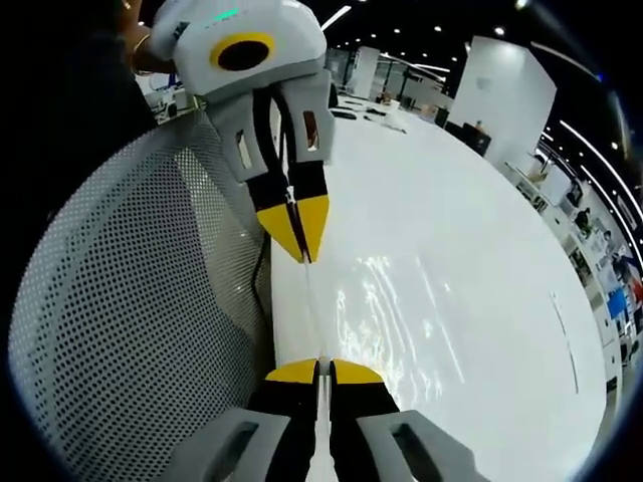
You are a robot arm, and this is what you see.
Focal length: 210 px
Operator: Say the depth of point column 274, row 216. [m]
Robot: 0.137 m
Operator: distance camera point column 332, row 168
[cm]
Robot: 37.7 cm
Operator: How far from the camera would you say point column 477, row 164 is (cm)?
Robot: 75.1 cm
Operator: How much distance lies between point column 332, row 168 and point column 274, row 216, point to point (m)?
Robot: 0.283 m
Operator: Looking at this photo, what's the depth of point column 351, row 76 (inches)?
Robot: 161.2 in
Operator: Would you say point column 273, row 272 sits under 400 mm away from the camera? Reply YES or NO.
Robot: YES
